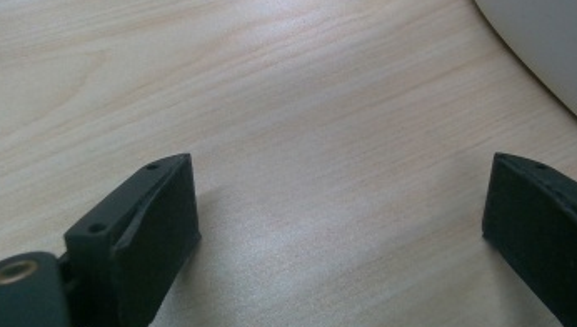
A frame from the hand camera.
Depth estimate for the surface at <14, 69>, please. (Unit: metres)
The camera is 0.14 metres from the surface at <14, 69>.
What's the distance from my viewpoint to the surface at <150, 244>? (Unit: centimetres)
Close to 7 centimetres.
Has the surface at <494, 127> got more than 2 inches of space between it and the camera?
Yes
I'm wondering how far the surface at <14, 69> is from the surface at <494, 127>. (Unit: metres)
Approximately 0.17 metres.
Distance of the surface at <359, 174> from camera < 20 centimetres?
Yes
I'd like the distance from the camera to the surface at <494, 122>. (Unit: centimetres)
Roughly 12 centimetres.
